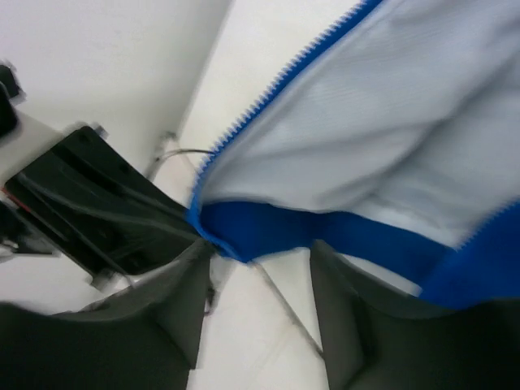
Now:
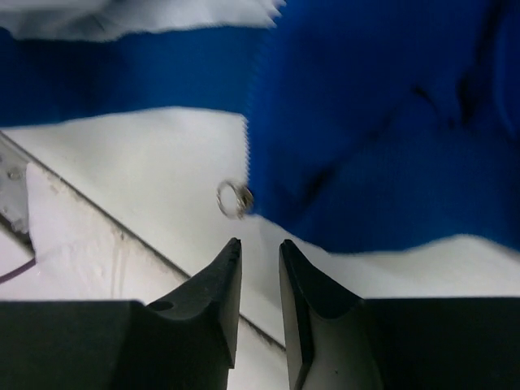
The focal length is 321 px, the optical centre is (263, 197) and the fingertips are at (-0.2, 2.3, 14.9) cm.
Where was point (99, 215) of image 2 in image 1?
[279, 301]
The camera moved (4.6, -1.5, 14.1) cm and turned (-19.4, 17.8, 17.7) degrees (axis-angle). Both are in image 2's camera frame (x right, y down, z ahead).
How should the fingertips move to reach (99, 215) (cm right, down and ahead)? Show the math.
Same point in image 1: (279, 301)
Lens distortion: small
With the camera's turn undone = (279, 301) rotated by (19.4, -17.8, -17.7) degrees = (194, 197)
Shift in x = 194 − 99 = 95 px
Pixels from centre = 194 − 263 = -69 px
Depth = (focal length × move right − pixels from centre × move ahead) / shift = (321 × 4.6 − (-69) × 14.1) / 95 = (1476.6 − (-972.9)) / 95 = 2449.5 / 95 = 25.8 cm
Right of the camera ≈ -13.4 cm
Down from the camera ≈ 1.5 cm
Offset = (right, down, depth) − fingertips = (-13.4, 1.5, 25.8) − (-0.2, 2.3, 14.9) = (-13.2, -0.8, 10.9) cm
If I closed now, would that point be between the fingertips? no
